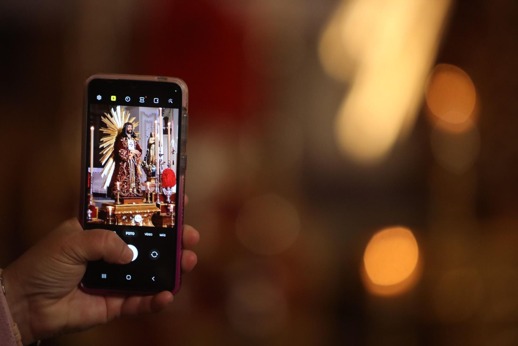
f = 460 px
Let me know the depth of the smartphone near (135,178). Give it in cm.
35.5cm.
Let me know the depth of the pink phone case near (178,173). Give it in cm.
35.9cm.
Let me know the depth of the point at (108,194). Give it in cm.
35.7cm.
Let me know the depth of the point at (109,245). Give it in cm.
33.5cm.
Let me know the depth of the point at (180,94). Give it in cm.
35.4cm.
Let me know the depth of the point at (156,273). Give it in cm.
35.6cm.
